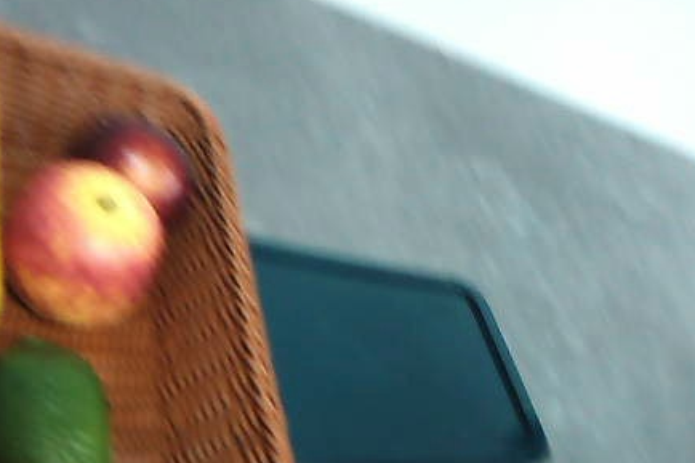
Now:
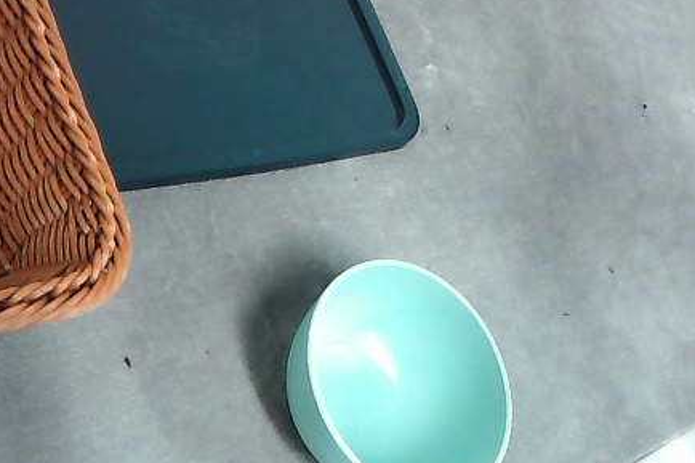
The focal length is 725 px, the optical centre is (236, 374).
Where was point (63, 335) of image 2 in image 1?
out of view
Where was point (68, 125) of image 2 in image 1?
[262, 410]
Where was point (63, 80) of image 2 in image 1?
[264, 374]
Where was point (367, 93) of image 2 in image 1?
[499, 417]
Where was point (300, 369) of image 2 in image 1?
out of view
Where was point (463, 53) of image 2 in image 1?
[585, 395]
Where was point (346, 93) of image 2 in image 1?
[480, 414]
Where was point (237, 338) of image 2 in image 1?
out of view
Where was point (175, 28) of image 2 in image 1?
[338, 339]
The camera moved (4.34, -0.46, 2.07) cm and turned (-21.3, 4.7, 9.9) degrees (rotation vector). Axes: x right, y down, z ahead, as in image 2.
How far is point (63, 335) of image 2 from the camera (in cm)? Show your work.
Same point in image 1: out of view, so can't triangulate
Estimated depth ≈ 32.8 cm
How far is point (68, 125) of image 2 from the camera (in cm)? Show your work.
Same point in image 1: (262, 410)
Lens distortion: small
With the camera's turn undone = (262, 410) rotated by (21.3, -4.7, -9.9) degrees = (184, 133)
Parallax in x = 184 - 68 = 116 px
Pixels from centre = 184 - 236 = -52 px
Depth = (focal length * move right - pixels from centre * move ahead) / parallax = (725 * 4.34 - (-52) * 2.07) / 116 = (3146.5 - (-107.64)) / 116 = 3254.14 / 116 = 28.1 cm
